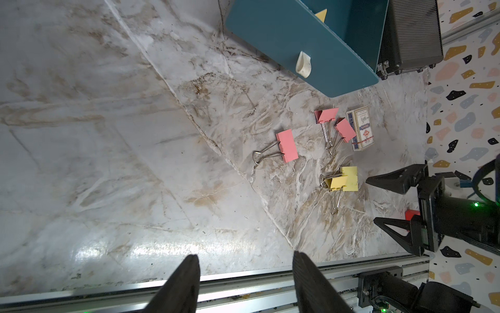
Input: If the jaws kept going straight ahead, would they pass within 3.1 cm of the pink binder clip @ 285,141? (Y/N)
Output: N.
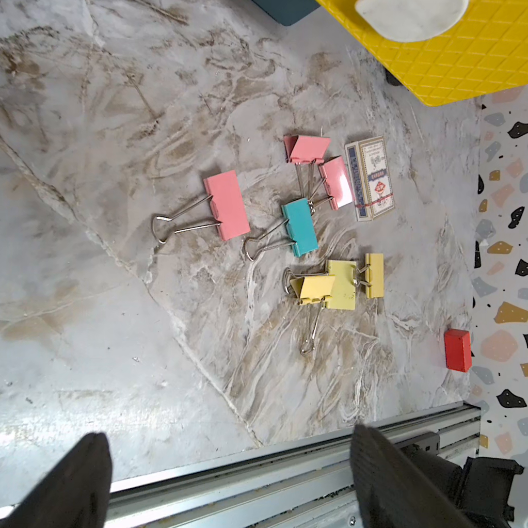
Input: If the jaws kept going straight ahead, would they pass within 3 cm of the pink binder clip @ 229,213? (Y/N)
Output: Y.
